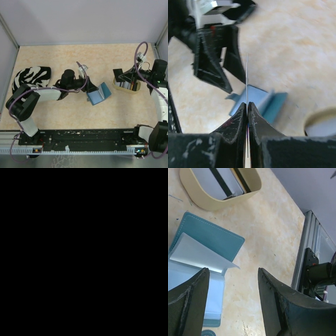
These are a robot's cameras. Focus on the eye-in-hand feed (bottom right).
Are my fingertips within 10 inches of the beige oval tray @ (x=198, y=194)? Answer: yes
